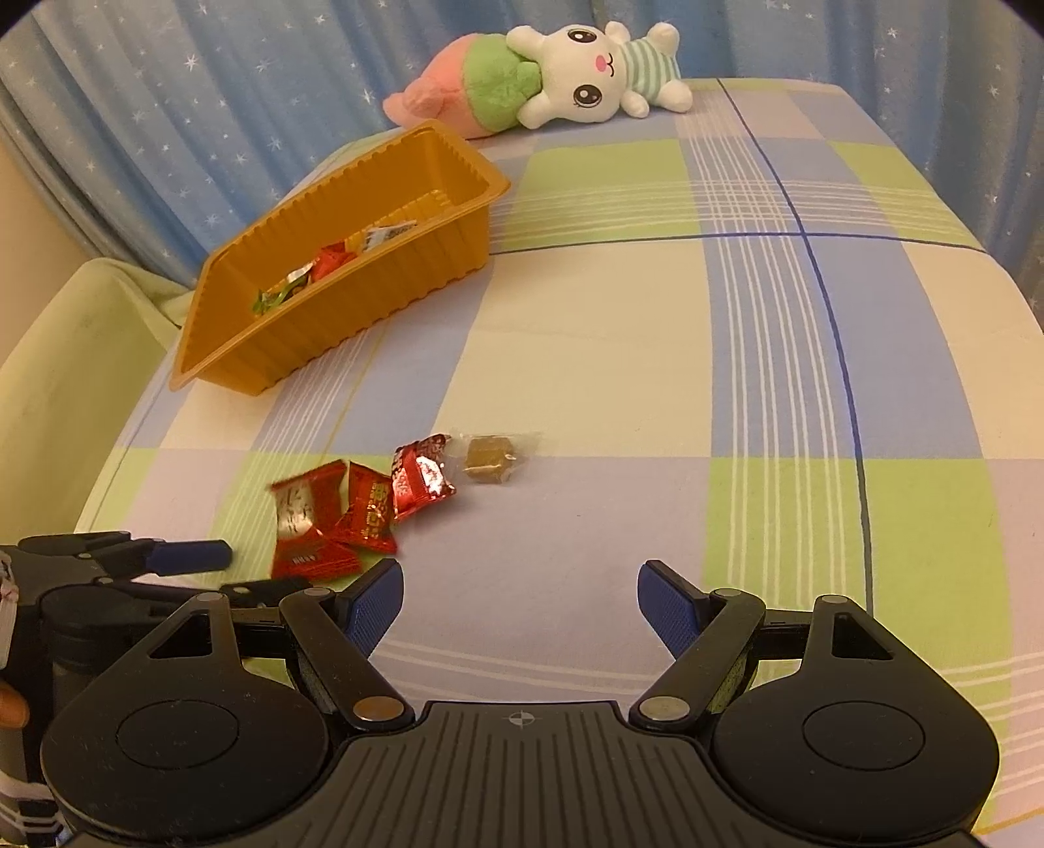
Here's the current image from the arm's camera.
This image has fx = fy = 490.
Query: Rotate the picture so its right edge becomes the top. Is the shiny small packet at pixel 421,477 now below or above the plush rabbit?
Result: below
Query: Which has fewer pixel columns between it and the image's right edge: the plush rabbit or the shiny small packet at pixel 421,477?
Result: the plush rabbit
